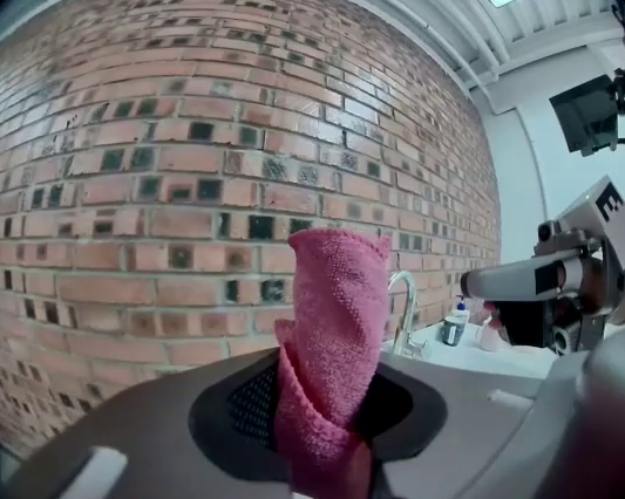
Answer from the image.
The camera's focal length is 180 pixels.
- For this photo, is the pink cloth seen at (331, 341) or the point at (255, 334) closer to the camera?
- the pink cloth seen at (331, 341)
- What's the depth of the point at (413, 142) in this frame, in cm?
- 51.9 centimetres
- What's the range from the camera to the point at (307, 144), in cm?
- 36.2 centimetres
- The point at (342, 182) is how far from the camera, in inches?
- 15.6 inches
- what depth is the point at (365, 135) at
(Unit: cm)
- 43.0 centimetres
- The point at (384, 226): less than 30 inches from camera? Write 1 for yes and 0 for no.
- 1
